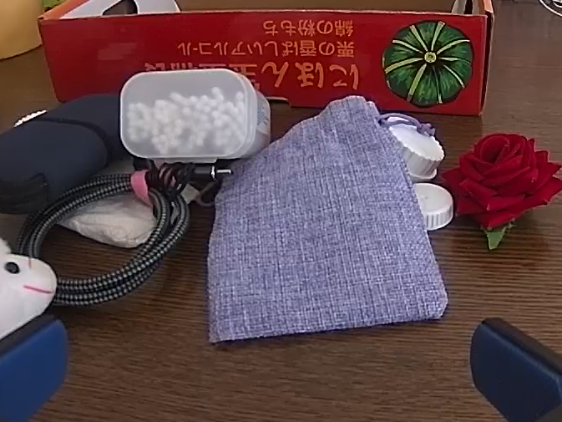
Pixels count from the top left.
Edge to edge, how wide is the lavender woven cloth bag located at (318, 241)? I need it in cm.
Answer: 9.4 cm
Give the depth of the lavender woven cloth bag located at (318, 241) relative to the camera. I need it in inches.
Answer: 10.6 in
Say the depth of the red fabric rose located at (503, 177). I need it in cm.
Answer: 28.3 cm
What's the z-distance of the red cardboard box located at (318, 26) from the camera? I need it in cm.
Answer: 39.2 cm
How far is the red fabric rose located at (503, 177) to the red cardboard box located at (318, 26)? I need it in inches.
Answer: 6.6 in
